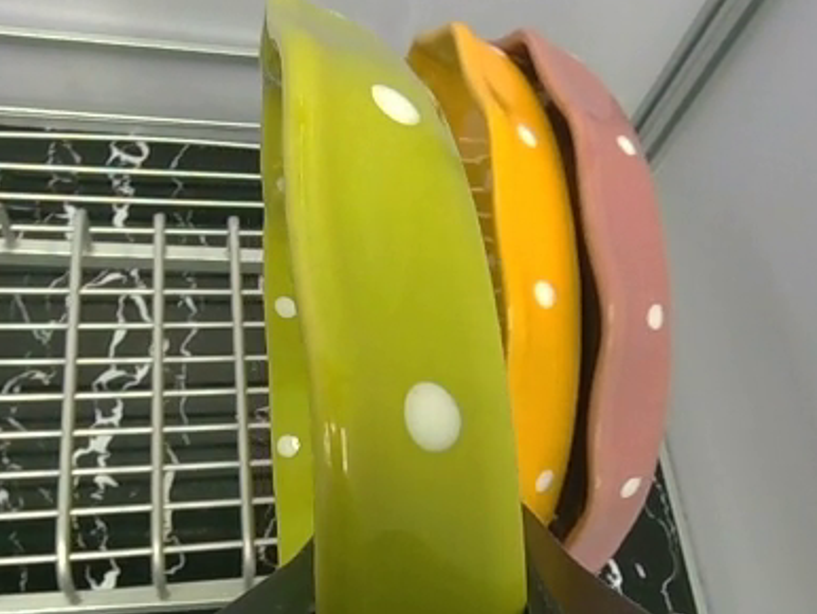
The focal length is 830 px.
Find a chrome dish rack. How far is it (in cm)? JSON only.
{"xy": [111, 420], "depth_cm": 52.4}
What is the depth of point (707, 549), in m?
0.59
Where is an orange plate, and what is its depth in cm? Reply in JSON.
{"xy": [502, 130], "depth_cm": 21.1}
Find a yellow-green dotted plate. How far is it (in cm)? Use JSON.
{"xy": [388, 388], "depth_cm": 8.9}
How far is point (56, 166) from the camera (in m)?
0.58
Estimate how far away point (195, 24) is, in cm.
54.3
